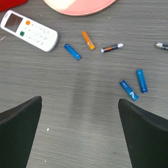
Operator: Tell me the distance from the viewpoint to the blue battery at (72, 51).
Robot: In this image, the depth of the blue battery at (72, 51) is roughly 10.8 inches.
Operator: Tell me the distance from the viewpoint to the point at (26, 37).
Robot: In this image, the depth of the point at (26, 37) is roughly 11.2 inches.
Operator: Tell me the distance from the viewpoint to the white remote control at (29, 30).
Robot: In this image, the depth of the white remote control at (29, 30) is roughly 11.2 inches.
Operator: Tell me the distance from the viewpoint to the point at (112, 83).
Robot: In this image, the depth of the point at (112, 83) is roughly 10.4 inches.
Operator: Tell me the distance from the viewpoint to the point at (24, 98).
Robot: In this image, the depth of the point at (24, 98) is roughly 11.5 inches.
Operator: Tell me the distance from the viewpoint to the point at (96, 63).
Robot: In this image, the depth of the point at (96, 63) is roughly 10.8 inches.
